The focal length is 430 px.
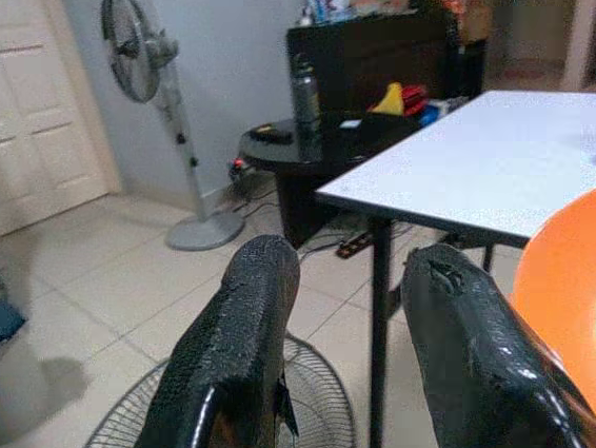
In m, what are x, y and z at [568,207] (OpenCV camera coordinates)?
(0.138, -0.009, 0.215)

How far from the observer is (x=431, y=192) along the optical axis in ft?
1.884

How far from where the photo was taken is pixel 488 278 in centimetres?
7.4

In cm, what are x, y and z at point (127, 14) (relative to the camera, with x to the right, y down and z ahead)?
(-53.3, -65.8, 136.8)

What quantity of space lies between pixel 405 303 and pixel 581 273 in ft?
0.503

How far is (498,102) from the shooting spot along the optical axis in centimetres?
89.9

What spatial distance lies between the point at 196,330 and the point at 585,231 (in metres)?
0.215

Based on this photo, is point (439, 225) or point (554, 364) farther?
point (439, 225)

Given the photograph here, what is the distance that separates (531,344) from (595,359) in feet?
0.446

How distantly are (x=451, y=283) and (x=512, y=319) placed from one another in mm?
13

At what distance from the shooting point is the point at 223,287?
0.256 ft

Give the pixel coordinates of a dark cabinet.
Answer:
[384, 58]

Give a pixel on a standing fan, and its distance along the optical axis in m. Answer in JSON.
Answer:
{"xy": [147, 52], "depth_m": 1.434}

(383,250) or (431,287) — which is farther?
(383,250)

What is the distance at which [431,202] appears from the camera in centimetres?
54.6

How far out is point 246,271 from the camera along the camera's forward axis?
8.0 centimetres

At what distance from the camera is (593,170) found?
0.562 metres

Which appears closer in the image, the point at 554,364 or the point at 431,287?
the point at 554,364

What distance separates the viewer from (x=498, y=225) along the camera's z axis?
1.560 feet
